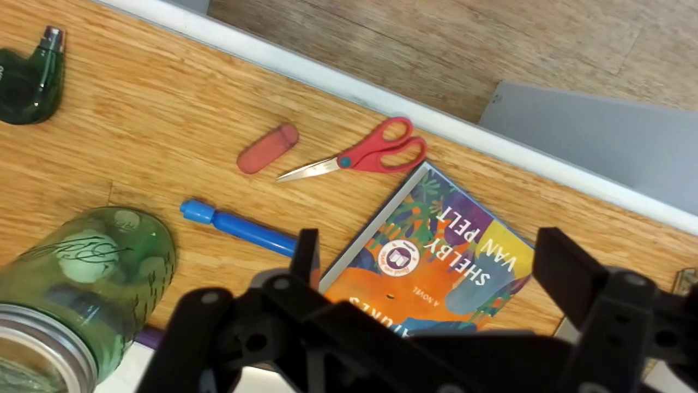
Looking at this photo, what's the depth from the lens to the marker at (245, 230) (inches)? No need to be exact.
Close to 14 in.
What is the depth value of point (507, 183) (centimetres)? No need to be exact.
Somewhere near 38 cm.
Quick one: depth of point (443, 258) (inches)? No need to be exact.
Roughly 14 in from the viewpoint.
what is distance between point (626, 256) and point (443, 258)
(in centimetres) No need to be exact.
It comes to 21 cm.
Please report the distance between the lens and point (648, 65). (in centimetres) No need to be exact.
Point (648, 65) sits about 112 cm away.
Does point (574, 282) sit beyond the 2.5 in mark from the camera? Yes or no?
yes
